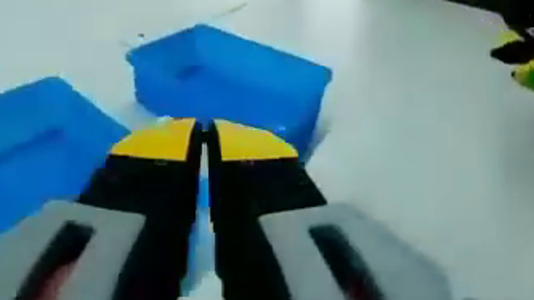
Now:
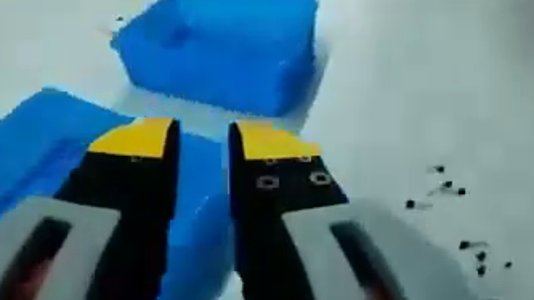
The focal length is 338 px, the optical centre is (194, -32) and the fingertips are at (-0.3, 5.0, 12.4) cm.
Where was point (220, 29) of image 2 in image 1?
[233, 75]
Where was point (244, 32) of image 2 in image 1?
[255, 85]
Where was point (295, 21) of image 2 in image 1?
[305, 88]
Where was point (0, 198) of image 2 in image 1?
out of view
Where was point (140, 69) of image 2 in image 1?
[147, 89]
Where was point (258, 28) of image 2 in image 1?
[269, 84]
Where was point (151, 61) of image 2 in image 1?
[159, 85]
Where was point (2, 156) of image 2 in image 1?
out of view
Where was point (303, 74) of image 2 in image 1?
[301, 140]
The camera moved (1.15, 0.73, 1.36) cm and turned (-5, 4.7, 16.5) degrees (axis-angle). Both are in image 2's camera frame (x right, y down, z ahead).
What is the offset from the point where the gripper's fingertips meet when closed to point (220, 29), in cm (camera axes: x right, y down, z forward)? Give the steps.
Same point in image 1: (233, 75)
Lens distortion: small
Without the rotation = (233, 75) rotated by (5, -4.7, -16.5) degrees = (229, 32)
Disparity in x = 229 − 220 = 9 px, too small to triangulate
Depth ≈ 37.1 cm
Right of the camera = (x − centre x) × depth / focal length = (220 − 194) × 37.1 / 338 = 2.9 cm
Down from the camera = (y − centre y) × depth / focal length = (29 − (-32)) × 37.1 / 338 = 6.7 cm
From the fingertips = (right, down, depth) − fingertips = (2.9, 6.7, 37.1) − (-0.3, 5.0, 12.4) = (3.2, 1.7, 24.7) cm
If I closed now, would that point be between the fingertips? no
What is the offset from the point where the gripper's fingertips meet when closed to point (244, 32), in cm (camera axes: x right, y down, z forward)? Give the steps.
Same point in image 1: (255, 85)
Lens distortion: small
Without the rotation = (255, 85) rotated by (5, -4.7, -16.5) degrees = (251, 35)
Disparity in x = 251 − 244 = 7 px, too small to triangulate
Depth ≈ 35.5 cm
Right of the camera ≈ 5.4 cm
Down from the camera ≈ 6.8 cm
From the fingertips = (right, down, depth) − fingertips = (5.4, 6.8, 35.5) − (-0.3, 5.0, 12.4) = (5.7, 1.8, 23.1) cm
If I closed now, would that point be between the fingertips? no
